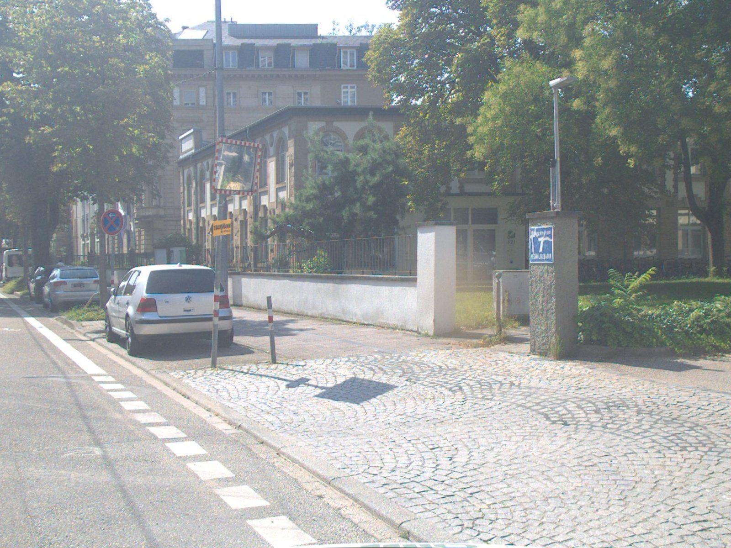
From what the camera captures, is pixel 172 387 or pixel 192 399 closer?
pixel 192 399

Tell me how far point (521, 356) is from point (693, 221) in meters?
28.2

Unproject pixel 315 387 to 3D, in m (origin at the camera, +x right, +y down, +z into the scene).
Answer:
(-0.60, 1.30, 8.88)

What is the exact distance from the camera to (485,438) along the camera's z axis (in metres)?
6.33

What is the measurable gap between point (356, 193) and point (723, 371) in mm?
19653

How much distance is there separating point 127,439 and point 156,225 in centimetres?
5614

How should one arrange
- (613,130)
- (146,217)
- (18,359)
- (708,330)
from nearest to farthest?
(708,330)
(18,359)
(613,130)
(146,217)

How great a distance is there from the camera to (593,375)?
8839 mm

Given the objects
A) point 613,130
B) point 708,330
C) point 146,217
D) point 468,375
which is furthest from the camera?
point 146,217

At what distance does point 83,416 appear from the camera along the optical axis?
7.37 m

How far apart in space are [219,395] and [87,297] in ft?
56.4

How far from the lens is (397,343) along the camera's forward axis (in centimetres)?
1207

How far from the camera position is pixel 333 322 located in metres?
16.1

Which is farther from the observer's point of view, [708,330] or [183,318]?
[183,318]

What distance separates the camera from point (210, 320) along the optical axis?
40.1ft

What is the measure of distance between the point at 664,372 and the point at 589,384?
4.34 feet

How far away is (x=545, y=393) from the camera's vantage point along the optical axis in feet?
25.8

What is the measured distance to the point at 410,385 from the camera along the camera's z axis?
8828mm

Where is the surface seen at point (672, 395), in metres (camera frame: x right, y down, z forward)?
(3.14, 1.19, 7.48)

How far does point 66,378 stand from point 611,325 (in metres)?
7.32

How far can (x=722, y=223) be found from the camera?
111 feet

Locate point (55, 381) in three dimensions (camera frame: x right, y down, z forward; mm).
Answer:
(-3964, 1315, 9534)

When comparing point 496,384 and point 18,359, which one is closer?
point 496,384
